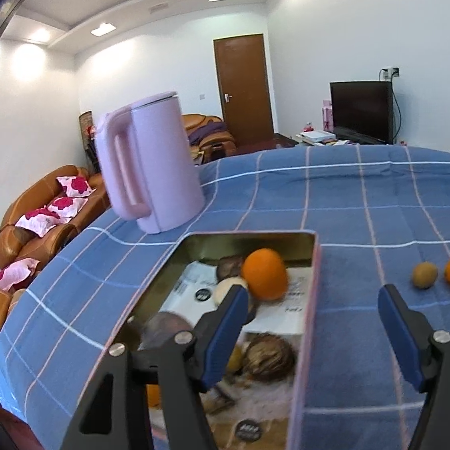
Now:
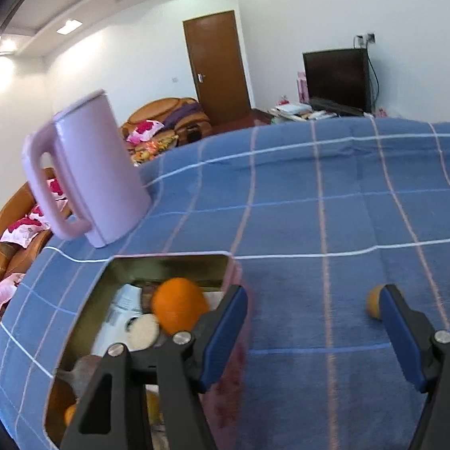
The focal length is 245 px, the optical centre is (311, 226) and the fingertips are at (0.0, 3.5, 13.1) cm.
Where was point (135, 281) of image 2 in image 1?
[204, 259]
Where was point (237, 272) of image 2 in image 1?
[319, 247]
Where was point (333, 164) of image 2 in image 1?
[374, 182]
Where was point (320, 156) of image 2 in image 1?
[364, 175]
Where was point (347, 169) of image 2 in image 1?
[385, 187]
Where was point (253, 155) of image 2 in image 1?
[308, 169]
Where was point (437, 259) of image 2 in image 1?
out of view
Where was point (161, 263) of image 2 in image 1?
[235, 243]
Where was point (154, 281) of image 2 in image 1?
[231, 256]
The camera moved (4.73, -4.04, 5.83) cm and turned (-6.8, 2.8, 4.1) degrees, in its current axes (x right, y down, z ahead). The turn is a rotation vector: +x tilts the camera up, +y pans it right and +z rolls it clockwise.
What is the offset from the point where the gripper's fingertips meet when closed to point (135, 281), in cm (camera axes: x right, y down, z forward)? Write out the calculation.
In image 1: (204, 259)
Lens distortion: too large to triangulate
Estimated depth ~ 20.2 cm
Right of the camera ~ -18.5 cm
Down from the camera ~ 5.8 cm
Offset = (right, down, depth) - fingertips = (-18.5, 5.8, 20.2) - (0.0, 3.5, 13.1) = (-18.5, 2.3, 7.1) cm
Would closing now pinch that exact spot? no
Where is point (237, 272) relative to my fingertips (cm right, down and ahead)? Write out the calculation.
In image 1: (319, 247)
Lens distortion: small
Without the rotation = (319, 247) rotated by (6.8, -2.8, -4.1) degrees = (307, 218)
Shift in x = 307 - 237 = 70 px
Pixels from centre = 307 - 311 = -4 px
Depth = (focal length * move right - pixels from centre * move ahead) / shift = (245 * 4.73 - (-4) * 5.83) / 70 = (1158.85 - (-23.32)) / 70 = 1182.17 / 70 = 16.9 cm
Right of the camera ~ -5.4 cm
Down from the camera ~ 3.4 cm
Offset = (right, down, depth) - fingertips = (-5.4, 3.4, 16.9) - (0.0, 3.5, 13.1) = (-5.4, -0.1, 3.8) cm
Would closing now pinch that exact spot? no
